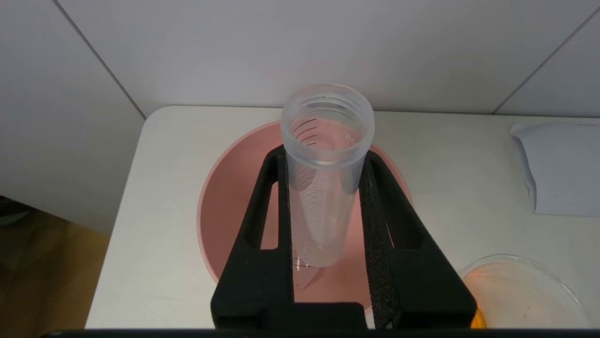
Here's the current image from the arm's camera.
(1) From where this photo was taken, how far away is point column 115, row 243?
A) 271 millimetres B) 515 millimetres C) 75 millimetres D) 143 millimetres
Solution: A) 271 millimetres
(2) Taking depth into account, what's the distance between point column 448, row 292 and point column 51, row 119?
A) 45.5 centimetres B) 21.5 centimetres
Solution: A) 45.5 centimetres
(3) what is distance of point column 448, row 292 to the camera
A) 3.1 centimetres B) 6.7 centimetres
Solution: B) 6.7 centimetres
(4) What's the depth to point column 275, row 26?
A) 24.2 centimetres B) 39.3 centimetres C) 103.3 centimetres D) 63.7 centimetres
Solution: A) 24.2 centimetres
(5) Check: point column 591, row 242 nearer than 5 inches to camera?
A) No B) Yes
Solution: A) No
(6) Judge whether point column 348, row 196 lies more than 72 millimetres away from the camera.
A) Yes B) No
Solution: A) Yes
